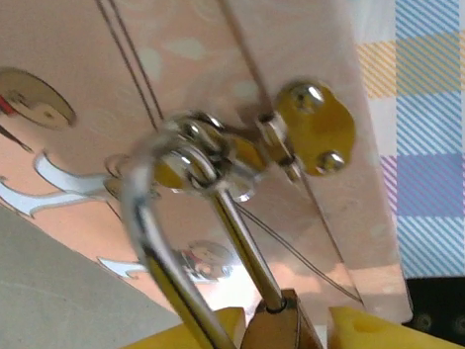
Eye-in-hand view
Input: Measured horizontally, which side edge of the photo is a shorter distance from the clasp at (309, 126): right or left?
Output: right
Input: Suppose the image is mirrored top-to-bottom; is the clasp at (309, 126) then positioned higher in it than the padlock at (284, 344)?
Output: no
